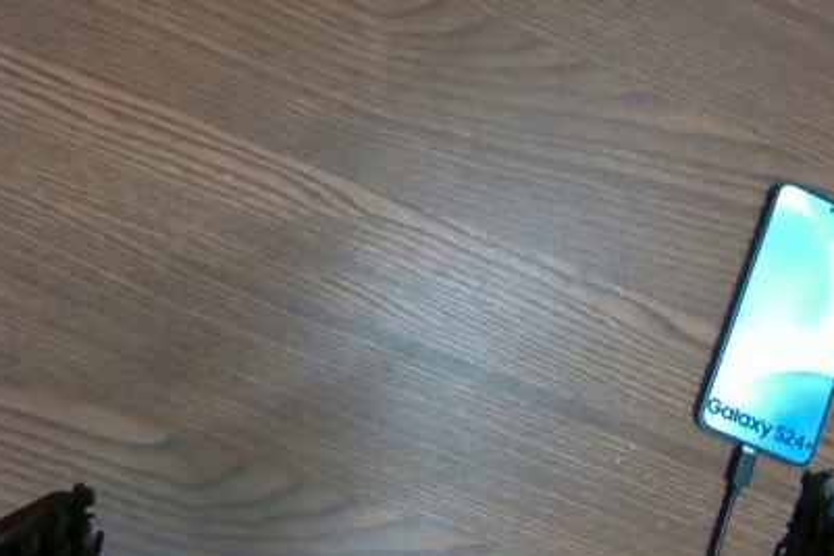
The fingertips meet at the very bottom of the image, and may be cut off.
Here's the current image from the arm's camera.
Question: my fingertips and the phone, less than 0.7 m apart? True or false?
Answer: True.

